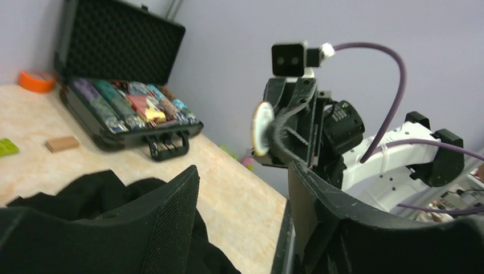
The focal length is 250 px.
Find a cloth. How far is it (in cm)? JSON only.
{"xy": [96, 193], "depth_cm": 39.3}
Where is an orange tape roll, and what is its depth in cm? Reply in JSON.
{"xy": [37, 82], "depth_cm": 55.1}
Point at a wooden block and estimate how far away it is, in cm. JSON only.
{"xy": [57, 145], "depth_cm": 47.0}
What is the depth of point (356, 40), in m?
0.694
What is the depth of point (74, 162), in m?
0.474
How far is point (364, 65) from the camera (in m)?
0.706
